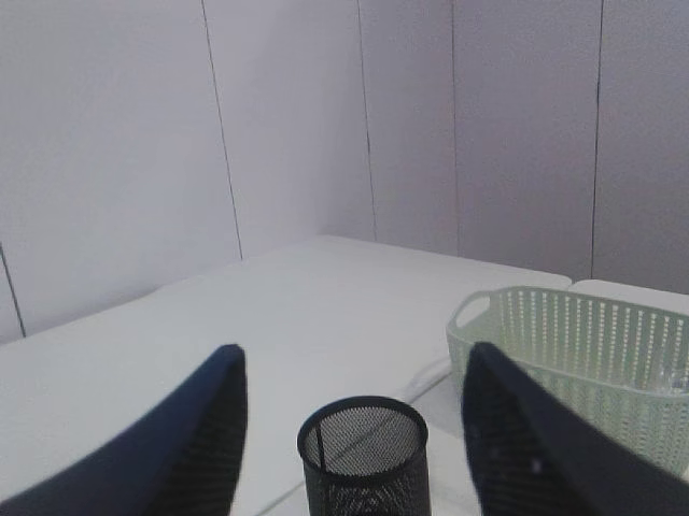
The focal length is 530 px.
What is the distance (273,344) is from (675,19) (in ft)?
3.577

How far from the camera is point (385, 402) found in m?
0.358

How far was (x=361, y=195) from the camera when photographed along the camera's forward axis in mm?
1266

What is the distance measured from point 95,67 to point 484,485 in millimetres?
851

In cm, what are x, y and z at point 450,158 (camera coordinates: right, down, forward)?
(30.4, -23.6, 152.5)

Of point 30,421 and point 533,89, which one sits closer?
point 30,421

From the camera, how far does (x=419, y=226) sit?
57.58 inches

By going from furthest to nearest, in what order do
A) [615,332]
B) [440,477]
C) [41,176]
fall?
1. [41,176]
2. [615,332]
3. [440,477]

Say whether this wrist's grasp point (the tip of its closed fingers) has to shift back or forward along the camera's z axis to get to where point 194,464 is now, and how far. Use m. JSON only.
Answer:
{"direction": "back", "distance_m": 0.036}

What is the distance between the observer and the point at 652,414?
0.376 metres

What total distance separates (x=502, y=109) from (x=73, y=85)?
3.429ft

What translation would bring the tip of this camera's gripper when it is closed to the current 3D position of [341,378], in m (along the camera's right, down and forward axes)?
(-0.006, 0.123, 0.469)

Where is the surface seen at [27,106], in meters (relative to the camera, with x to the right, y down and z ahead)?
(-0.437, -0.184, 0.736)

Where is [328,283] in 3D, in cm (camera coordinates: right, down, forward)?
(-2.7, 7.2, 88.6)

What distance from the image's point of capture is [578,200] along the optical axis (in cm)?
135.6

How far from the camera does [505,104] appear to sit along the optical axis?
1.411 meters

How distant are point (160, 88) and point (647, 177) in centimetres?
106.8

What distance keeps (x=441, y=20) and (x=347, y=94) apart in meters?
0.418

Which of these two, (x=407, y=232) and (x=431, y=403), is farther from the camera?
(x=407, y=232)

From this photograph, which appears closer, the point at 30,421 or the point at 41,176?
the point at 30,421

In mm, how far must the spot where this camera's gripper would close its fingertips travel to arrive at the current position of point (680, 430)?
370

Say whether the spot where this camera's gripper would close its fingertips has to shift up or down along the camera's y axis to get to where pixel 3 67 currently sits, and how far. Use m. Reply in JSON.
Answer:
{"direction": "up", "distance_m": 0.262}

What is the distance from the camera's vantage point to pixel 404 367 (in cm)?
60.5

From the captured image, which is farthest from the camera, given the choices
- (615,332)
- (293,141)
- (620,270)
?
(620,270)

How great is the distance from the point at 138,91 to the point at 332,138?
44.0cm

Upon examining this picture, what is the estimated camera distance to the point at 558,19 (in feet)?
4.202

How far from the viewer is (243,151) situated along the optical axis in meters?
1.005
